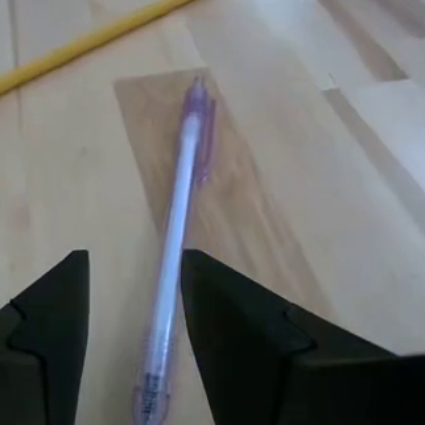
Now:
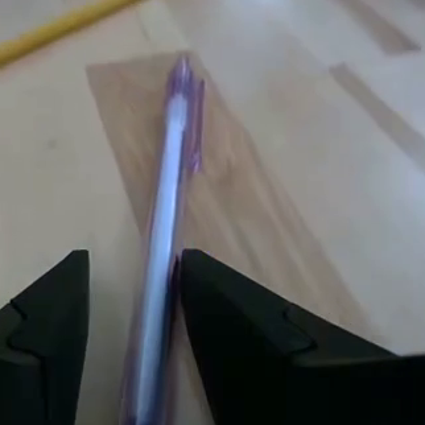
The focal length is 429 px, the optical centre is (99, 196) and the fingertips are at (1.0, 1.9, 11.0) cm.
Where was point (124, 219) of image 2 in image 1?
[145, 224]
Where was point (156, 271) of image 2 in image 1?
[169, 270]
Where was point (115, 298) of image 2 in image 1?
[135, 295]
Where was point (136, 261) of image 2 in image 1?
[154, 261]
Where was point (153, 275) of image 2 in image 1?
[165, 274]
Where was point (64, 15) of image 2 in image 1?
[93, 31]
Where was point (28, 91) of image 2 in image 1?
[63, 103]
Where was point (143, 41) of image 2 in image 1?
[164, 58]
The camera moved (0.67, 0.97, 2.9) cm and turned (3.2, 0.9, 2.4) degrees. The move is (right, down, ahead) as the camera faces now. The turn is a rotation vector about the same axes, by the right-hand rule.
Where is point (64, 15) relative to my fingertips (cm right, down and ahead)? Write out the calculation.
Same point in image 1: (93, 31)
Lens distortion: small
With the camera's turn undone = (93, 31) rotated by (-3.2, -0.9, -2.4) degrees = (80, 58)
Parallax in y = 58 - 15 = 43 px
Pixels from centre = 58 - 196 = -138 px
Depth = (focal length * move down - pixels from centre * move ahead) / parallax = (429 * 0.97 - (-138) * 2.9) / 43 = (416.13 - (-400.2)) / 43 = 816.33 / 43 = 19.0 cm
Right of the camera = (x - centre x) * depth / focal length = (64 - 99) * 19.0 / 429 = -1.6 cm
Down from the camera = (y - centre y) * depth / focal length = (15 - 196) * 19.0 / 429 = -8.0 cm
From the fingertips = (right, down, depth) - fingertips = (-1.6, -8.0, 19.0) - (1.0, 1.9, 11.0) = (-2.6, -9.9, 8.0) cm
Between the fingers? no
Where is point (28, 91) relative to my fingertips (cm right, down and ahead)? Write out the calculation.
Same point in image 1: (63, 103)
Lens distortion: small
With the camera's turn undone = (63, 103) rotated by (-3.2, -0.9, -2.4) degrees = (53, 129)
Parallax in y = 129 - 91 = 38 px
Pixels from centre = 129 - 196 = -67 px
Depth = (focal length * move down - pixels from centre * move ahead) / parallax = (429 * 0.97 - (-67) * 2.9) / 38 = (416.13 - (-194.3)) / 38 = 610.43 / 38 = 16.1 cm
Right of the camera = (x - centre x) * depth / focal length = (28 - 99) * 16.1 / 429 = -2.7 cm
Down from the camera = (y - centre y) * depth / focal length = (91 - 196) * 16.1 / 429 = -3.9 cm
From the fingertips = (right, down, depth) - fingertips = (-2.7, -3.9, 16.1) - (1.0, 1.9, 11.0) = (-3.7, -5.8, 5.1) cm
Between the fingers? no
